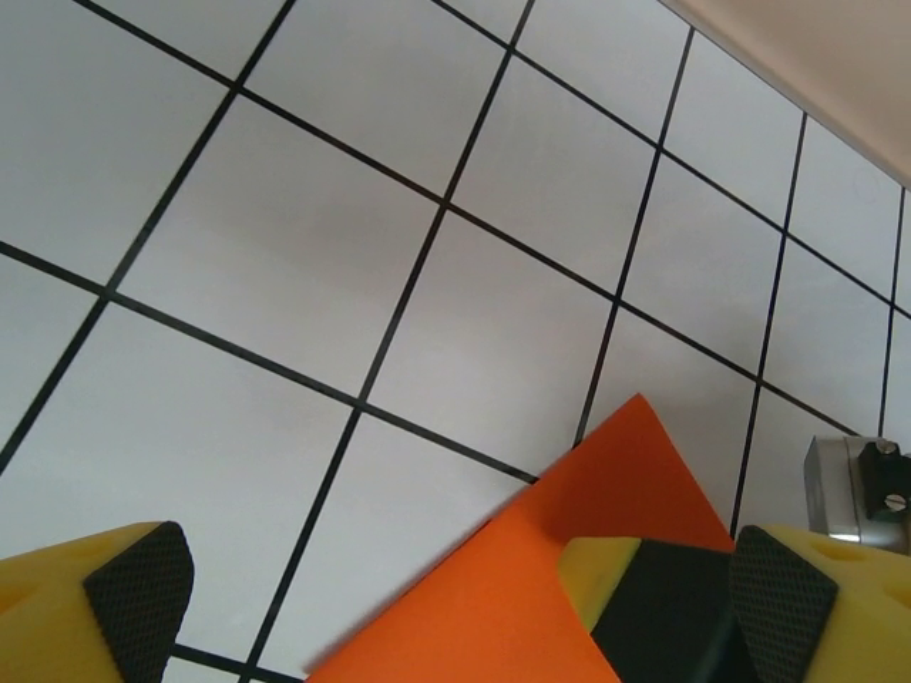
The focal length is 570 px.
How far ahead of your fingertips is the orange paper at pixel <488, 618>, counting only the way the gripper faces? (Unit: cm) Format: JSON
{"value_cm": 8.6}
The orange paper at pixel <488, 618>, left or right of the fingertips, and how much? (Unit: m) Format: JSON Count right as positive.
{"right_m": 0.013}
